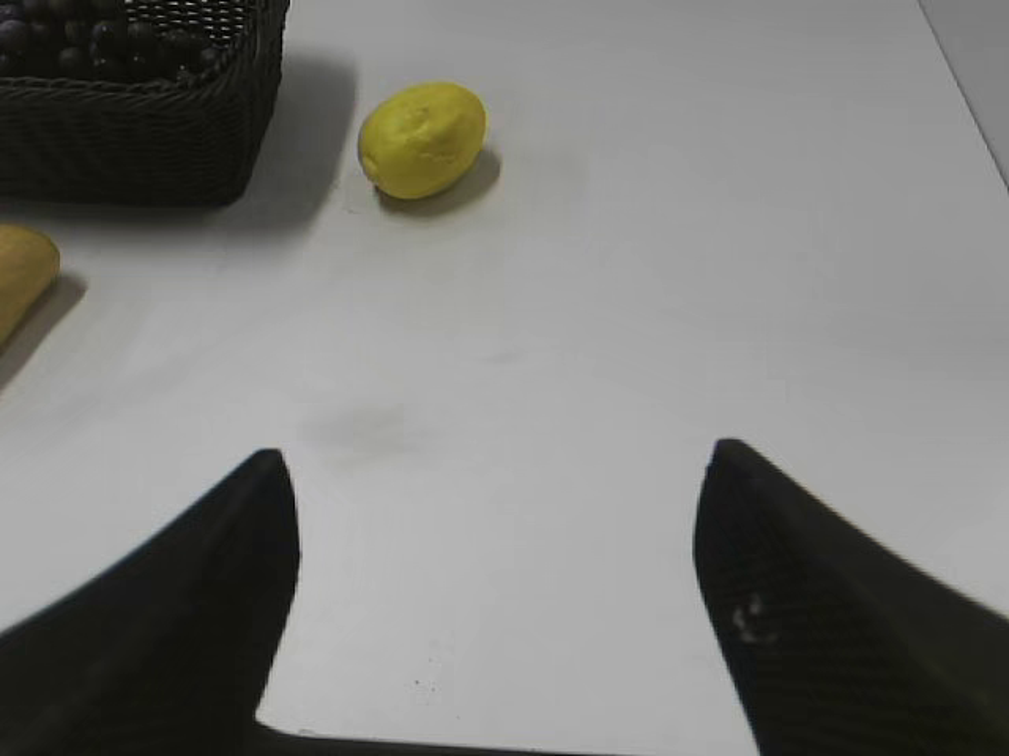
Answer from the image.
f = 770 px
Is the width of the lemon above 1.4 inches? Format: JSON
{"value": true}
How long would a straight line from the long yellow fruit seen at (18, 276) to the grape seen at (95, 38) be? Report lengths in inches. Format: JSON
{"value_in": 7.1}
